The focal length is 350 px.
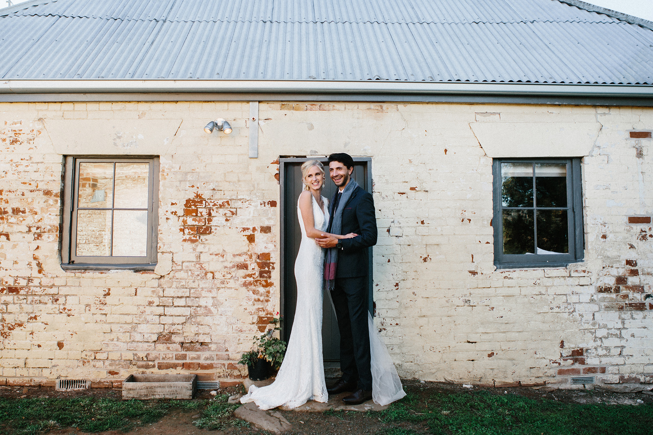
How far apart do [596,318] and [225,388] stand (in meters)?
3.97

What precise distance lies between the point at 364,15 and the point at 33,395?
586 cm

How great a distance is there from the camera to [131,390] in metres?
3.33

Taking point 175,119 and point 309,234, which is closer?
point 309,234

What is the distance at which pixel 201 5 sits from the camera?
486 centimetres

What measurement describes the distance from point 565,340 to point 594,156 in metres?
2.00

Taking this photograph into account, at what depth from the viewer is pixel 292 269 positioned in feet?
12.4

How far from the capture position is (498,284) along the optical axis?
3.69 meters

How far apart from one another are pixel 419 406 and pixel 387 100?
3.02 m

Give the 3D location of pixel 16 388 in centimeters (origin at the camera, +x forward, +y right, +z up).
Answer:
(358, -319, -175)

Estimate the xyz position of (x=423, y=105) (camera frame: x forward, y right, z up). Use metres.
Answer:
(3.78, 1.05, 1.22)

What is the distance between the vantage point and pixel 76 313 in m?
3.62

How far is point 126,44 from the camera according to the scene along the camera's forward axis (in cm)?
404

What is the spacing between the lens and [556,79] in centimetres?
370

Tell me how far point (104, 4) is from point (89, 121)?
2.21 meters

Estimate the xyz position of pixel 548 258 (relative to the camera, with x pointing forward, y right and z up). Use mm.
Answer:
(3834, 2438, -449)

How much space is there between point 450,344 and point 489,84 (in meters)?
2.75

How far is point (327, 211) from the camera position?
3.26m

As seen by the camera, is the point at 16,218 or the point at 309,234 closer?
the point at 309,234

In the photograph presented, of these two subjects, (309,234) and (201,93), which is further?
(201,93)

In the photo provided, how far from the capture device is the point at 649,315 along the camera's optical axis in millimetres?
3736
